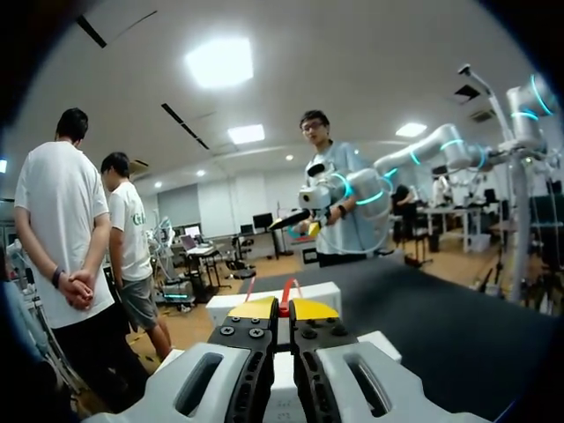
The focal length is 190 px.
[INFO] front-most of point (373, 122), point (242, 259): Point (373, 122)
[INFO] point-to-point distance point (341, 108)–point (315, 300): 3.11 meters
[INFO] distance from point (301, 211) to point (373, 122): 3.60 meters
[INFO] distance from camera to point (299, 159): 4.67 meters
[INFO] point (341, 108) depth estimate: 2.61 meters
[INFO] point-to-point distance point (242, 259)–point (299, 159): 3.05 meters
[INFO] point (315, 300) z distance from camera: 0.34 meters
